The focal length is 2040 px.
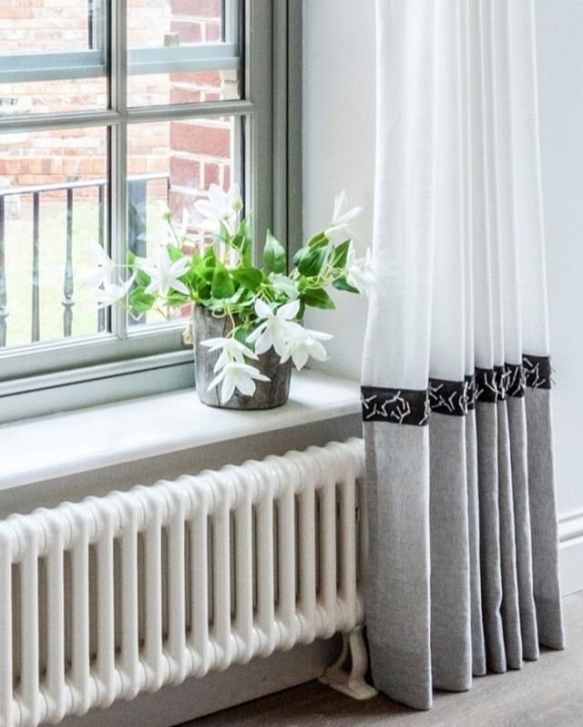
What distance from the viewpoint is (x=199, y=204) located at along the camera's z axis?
3893mm

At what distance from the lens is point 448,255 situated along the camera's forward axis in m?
3.84

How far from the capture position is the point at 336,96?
4.14 metres

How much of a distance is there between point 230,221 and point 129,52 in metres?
0.38

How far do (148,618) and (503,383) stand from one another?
3.08ft

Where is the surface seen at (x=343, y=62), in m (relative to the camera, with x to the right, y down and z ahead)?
(0.11, -0.61, 4.11)

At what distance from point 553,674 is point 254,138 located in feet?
4.11

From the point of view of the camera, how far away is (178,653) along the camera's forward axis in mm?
3601

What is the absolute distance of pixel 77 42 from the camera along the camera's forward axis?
3.74m

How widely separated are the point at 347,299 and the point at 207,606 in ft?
2.65

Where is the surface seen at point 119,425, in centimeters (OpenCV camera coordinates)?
(-31, 11, 370)

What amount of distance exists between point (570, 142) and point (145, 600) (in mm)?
1557

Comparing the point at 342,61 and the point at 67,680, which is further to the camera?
the point at 342,61

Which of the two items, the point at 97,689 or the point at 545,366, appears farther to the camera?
the point at 545,366

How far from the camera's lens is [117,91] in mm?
3810

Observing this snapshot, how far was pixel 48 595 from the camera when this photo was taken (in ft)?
10.9

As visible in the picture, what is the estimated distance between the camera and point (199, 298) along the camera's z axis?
3.84 m

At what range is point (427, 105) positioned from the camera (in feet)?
12.3

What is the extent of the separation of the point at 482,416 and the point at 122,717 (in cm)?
92

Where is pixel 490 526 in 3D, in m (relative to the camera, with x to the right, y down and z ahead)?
(0.40, 0.32, 4.06)
